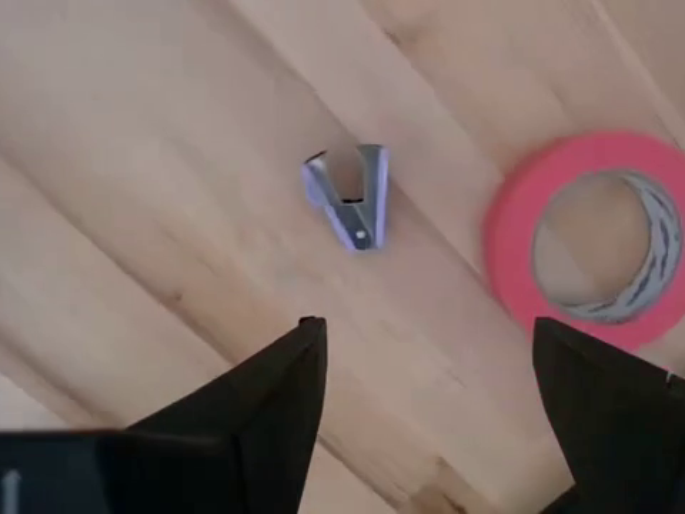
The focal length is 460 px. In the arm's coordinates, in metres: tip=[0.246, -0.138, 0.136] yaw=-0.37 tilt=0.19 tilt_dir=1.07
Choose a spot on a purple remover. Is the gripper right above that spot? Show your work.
Purple remover: at (358, 229)
Spot straight below the gripper: (404, 254)
Offset right in the picture ≈ -0.024 m
Offset up in the picture ≈ 0.015 m
Picture right, in the arm's axes = (cos(yaw), sin(yaw)) = (cos(-0.37), sin(-0.37)) = (0.932, -0.362)
Picture up, in the arm's axes = (-sin(yaw), cos(yaw)) = (0.362, 0.932)
Move = offset right · picture right + offset up · picture up = -0.024 · (0.932, -0.362) + 0.015 · (0.362, 0.932) = (-0.017, 0.023) m
Target = tip + move = (0.246, -0.138) + (-0.017, 0.023) = (0.229, -0.115) m
Length of the move = √((-0.017)² + 0.023²) = 0.029 m
Lined up (within 0.02 m)? 0.029 ≥ 0.02, so no
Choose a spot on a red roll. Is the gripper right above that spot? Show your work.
Red roll: at (602, 234)
Spot straight below the gripper: (404, 254)
Offset right in the picture ≈ 0.113 m
Offset up in the picture ≈ 0.010 m
Picture right, in the arm's axes = (cos(yaw), sin(yaw)) = (cos(-0.37), sin(-0.37)) = (0.932, -0.362)
Picture up, in the arm's axes = (-sin(yaw), cos(yaw)) = (0.362, 0.932)
Move = offset right · picture right + offset up · picture up = 0.113 · (0.932, -0.362) + 0.010 · (0.362, 0.932) = (0.109, -0.032) m
Target = tip + move = (0.246, -0.138) + (0.109, -0.032) = (0.355, -0.170) m
Length of the move = √(0.109² + (-0.032)²) = 0.114 m
Lined up (within 0.02 m)? 0.114 ≥ 0.02, so no
